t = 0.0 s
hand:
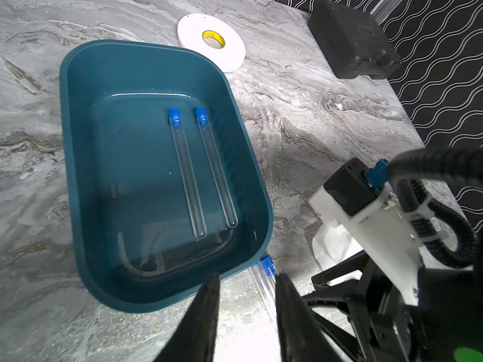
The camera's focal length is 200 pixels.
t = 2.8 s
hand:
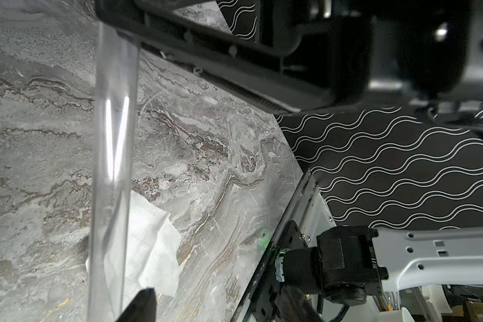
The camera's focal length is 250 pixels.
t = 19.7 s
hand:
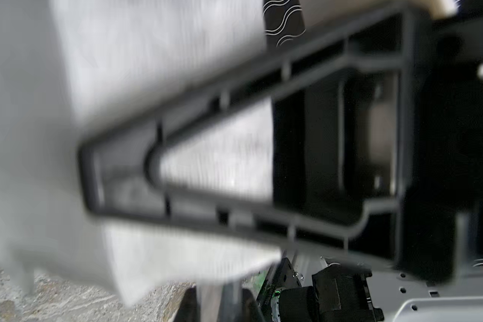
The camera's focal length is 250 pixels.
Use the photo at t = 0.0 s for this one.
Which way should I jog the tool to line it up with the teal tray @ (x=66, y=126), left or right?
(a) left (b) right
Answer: a
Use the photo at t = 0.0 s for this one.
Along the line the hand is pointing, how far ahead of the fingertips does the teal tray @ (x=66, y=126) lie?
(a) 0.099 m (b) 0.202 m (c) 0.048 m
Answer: a
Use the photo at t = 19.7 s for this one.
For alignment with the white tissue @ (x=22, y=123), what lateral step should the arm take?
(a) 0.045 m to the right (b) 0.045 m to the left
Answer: b
